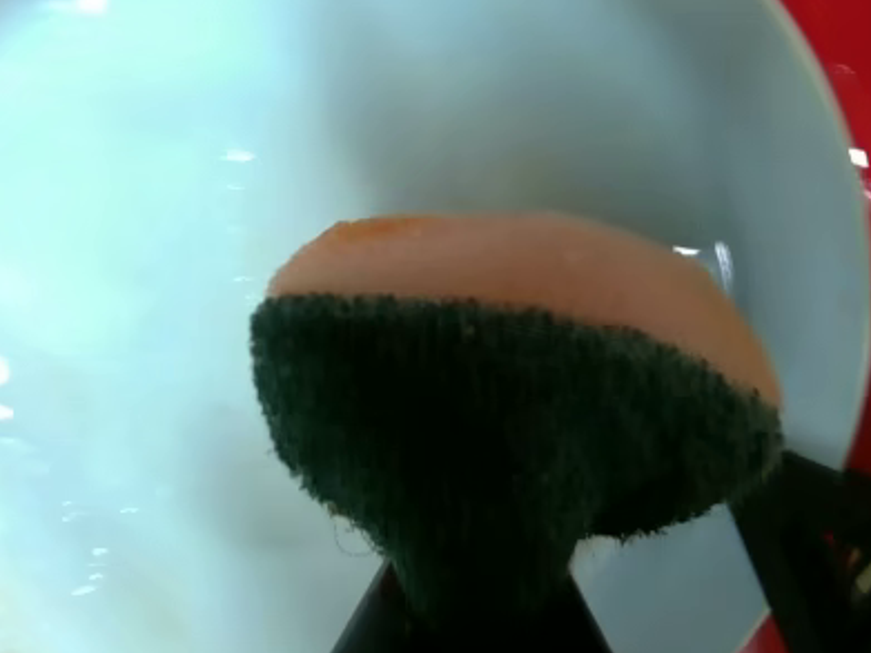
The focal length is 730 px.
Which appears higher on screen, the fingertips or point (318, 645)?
the fingertips
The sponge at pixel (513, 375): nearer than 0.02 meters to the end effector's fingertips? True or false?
false
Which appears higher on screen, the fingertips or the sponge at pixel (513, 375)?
the sponge at pixel (513, 375)
